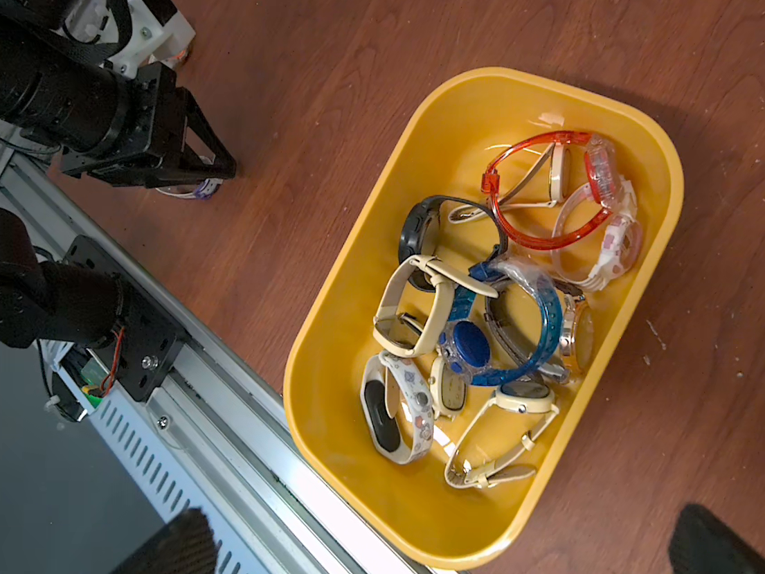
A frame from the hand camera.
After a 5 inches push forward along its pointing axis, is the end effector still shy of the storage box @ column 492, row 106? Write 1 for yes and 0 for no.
1

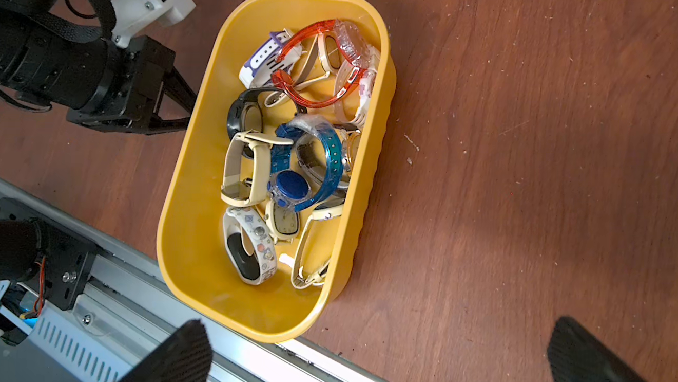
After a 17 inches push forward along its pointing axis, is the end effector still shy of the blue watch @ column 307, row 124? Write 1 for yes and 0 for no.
0

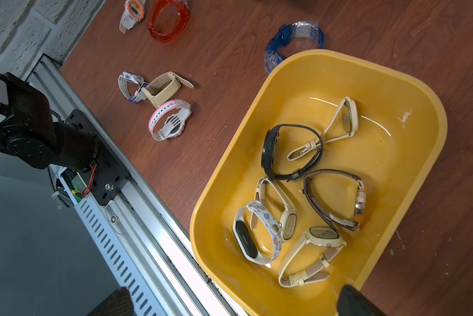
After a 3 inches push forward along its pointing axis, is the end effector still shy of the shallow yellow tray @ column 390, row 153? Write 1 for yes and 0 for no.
1

